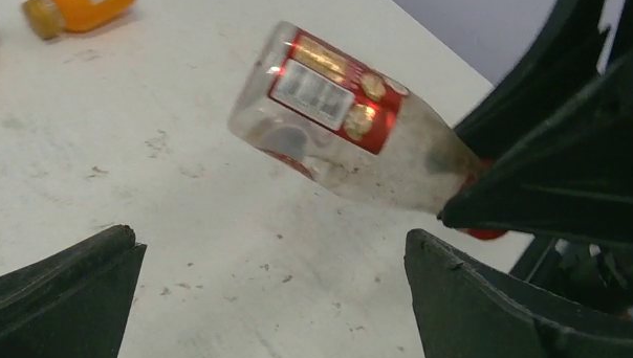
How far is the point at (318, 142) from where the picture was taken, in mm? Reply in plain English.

Seen from the camera, the point at (318, 142) lies at a depth of 193 mm.

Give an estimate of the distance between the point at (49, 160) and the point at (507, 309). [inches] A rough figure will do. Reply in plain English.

The Euclidean distance from the point at (49, 160) to the point at (507, 309) measures 17 in.

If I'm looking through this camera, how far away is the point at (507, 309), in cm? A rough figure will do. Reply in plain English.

Measured from the camera, the point at (507, 309) is 8 cm away.

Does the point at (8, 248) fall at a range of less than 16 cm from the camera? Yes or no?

No

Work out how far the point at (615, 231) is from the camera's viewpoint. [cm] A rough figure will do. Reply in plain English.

The range from the camera to the point at (615, 231) is 20 cm.

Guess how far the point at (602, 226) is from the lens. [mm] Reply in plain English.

Measured from the camera, the point at (602, 226) is 203 mm away.

